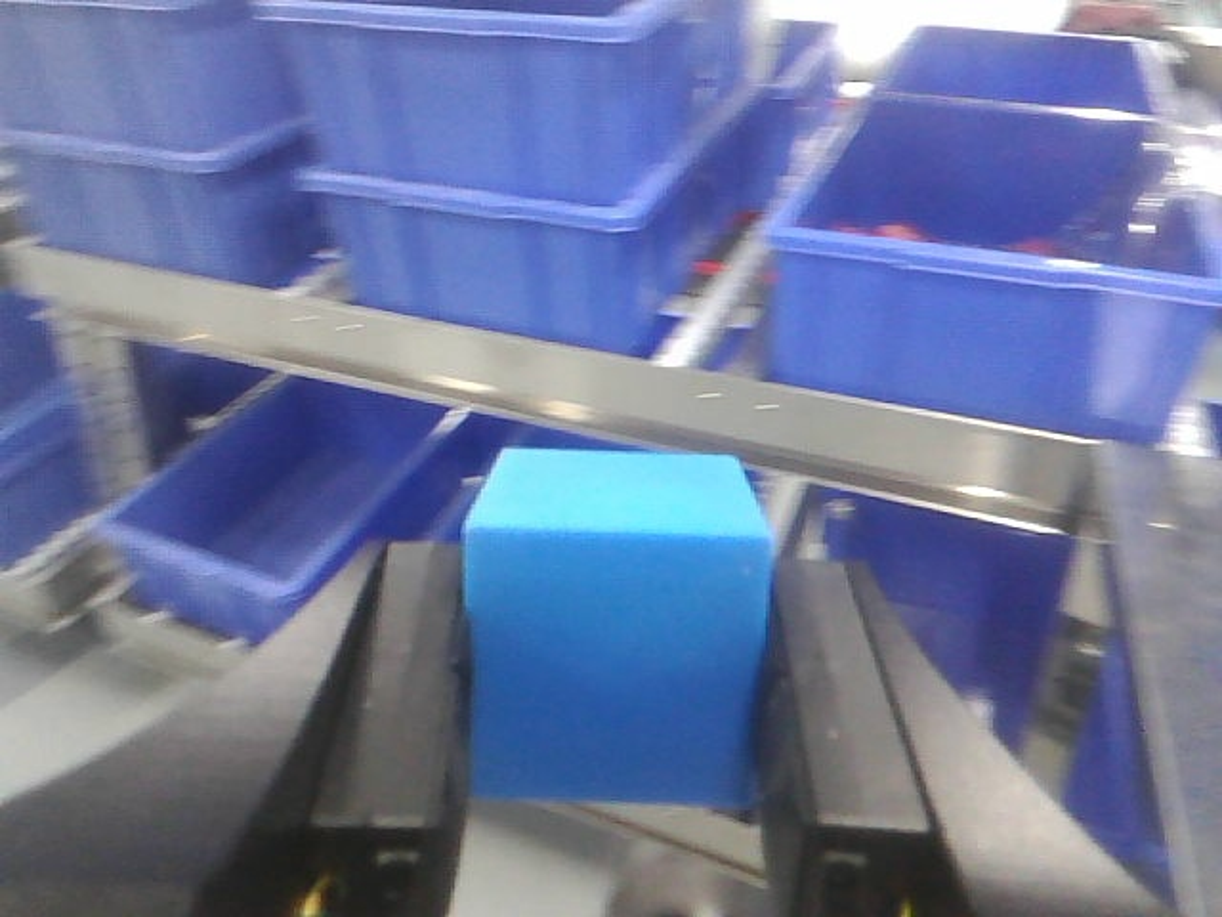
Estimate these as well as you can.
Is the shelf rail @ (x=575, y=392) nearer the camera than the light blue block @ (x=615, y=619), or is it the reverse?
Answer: The light blue block
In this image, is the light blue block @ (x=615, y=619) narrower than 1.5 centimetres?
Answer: No
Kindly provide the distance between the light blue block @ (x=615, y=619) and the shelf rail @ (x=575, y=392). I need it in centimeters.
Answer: 86.8 centimetres
